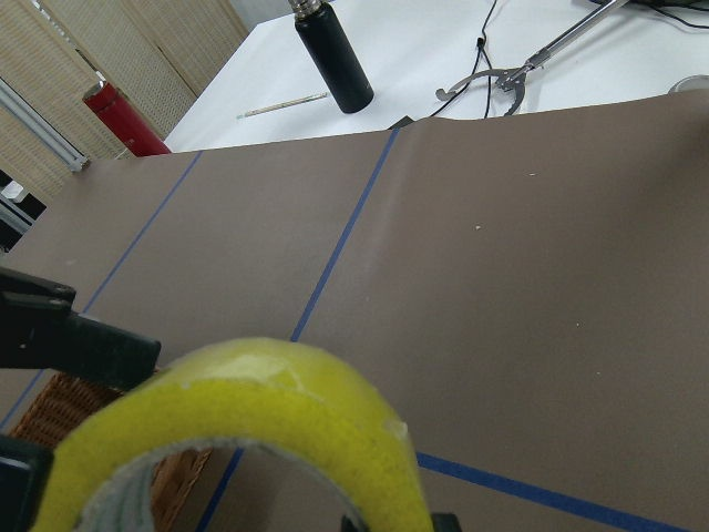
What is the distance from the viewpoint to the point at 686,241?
0.410 meters

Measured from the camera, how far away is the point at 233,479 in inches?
18.11

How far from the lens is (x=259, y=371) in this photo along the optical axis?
0.132 meters

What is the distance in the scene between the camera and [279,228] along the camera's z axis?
26.33 inches

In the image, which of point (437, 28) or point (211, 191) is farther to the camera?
point (437, 28)

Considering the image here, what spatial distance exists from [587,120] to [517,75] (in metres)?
0.285

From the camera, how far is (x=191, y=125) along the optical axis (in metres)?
1.269

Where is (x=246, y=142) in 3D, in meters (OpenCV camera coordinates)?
(-0.230, -0.258, 1.084)

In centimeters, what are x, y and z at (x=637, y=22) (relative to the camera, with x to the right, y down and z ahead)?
(42.4, -36.3, 76.4)

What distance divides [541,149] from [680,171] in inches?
5.36

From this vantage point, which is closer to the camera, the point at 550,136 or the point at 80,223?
the point at 550,136

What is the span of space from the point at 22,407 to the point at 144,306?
205mm

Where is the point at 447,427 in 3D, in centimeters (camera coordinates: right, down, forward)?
(7.3, 12.9, 40.3)

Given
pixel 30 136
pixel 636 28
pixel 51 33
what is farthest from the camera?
pixel 51 33

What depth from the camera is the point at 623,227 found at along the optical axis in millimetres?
442

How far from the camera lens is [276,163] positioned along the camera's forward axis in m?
0.777

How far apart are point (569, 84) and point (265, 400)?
0.767m

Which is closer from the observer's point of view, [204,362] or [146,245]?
[204,362]

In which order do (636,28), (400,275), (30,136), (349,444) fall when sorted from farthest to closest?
(30,136)
(636,28)
(400,275)
(349,444)

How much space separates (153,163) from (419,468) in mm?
820

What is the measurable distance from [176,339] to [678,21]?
81.8cm

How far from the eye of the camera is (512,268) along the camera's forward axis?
468mm

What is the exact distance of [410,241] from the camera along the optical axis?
0.549 meters
